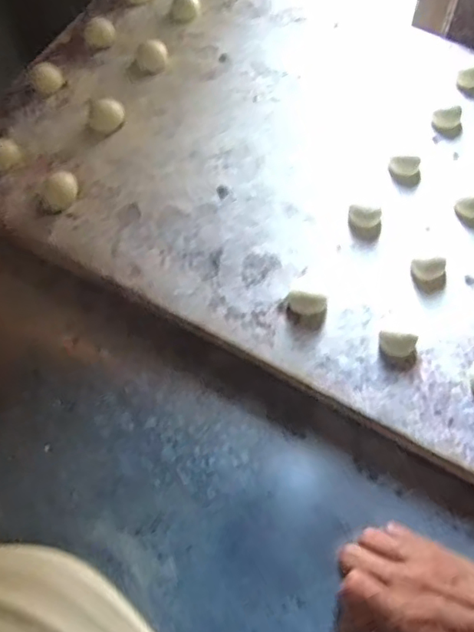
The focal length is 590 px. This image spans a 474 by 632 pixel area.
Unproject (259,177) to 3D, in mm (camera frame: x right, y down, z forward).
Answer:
(23, -138, 572)

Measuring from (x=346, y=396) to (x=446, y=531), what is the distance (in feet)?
0.449

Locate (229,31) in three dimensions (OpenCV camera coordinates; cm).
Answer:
(-0.9, -32.8, 64.6)

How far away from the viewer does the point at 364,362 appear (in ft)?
1.643

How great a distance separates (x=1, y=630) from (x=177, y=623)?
0.409ft

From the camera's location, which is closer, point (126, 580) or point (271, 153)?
point (126, 580)

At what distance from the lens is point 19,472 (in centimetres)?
53.3

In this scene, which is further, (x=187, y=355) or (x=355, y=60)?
(x=355, y=60)

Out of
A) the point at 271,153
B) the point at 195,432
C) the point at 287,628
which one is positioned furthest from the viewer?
the point at 271,153

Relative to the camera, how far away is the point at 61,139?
1.989ft

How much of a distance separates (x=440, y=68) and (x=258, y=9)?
0.224m

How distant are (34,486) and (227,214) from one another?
0.289 metres

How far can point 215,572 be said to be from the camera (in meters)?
0.494

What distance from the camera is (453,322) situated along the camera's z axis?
50.5 centimetres

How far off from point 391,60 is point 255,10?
172 millimetres

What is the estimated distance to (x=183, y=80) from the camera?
2.052 ft

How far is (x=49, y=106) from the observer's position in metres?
0.626

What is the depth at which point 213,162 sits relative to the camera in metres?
0.585

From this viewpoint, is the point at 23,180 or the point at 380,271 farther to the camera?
the point at 23,180

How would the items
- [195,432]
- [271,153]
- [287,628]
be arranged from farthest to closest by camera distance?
1. [271,153]
2. [195,432]
3. [287,628]

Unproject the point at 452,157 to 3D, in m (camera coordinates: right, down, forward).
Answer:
(0.219, -0.161, 0.565)

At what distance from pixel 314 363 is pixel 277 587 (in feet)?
0.578

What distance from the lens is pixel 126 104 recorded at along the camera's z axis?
61.5 centimetres
